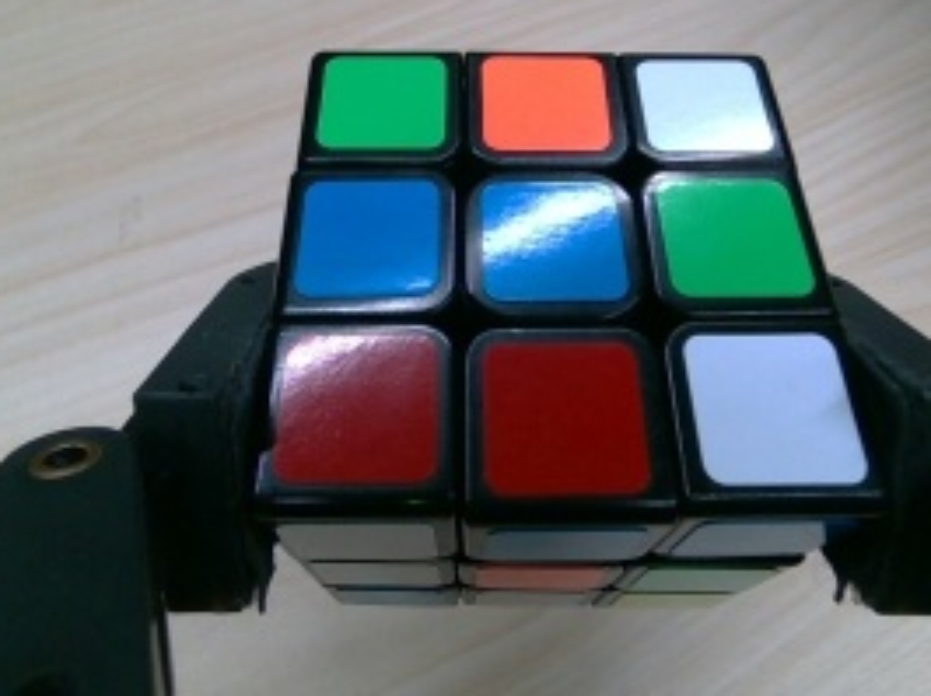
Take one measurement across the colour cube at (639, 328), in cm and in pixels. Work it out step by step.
True size ~ 5.6 cm
Endpoints: (278, 328), (838, 328)
Apparent size = 838 - 278 = 560 px
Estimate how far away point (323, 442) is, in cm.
6.8
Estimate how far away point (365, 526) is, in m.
0.07
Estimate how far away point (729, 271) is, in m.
0.08
